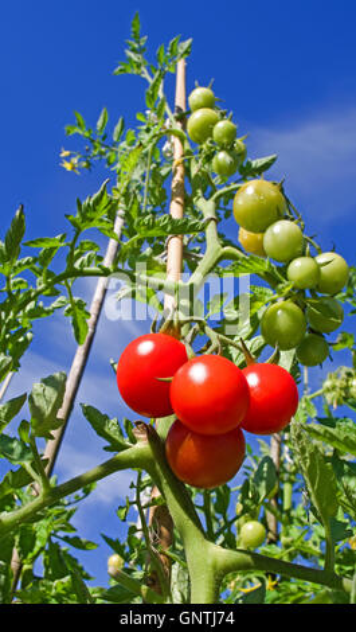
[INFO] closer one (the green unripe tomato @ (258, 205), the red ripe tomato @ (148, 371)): red ripe tomato
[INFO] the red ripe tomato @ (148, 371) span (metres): 0.06
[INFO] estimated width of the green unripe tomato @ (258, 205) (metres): 0.05
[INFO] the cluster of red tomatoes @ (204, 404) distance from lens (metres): 0.54
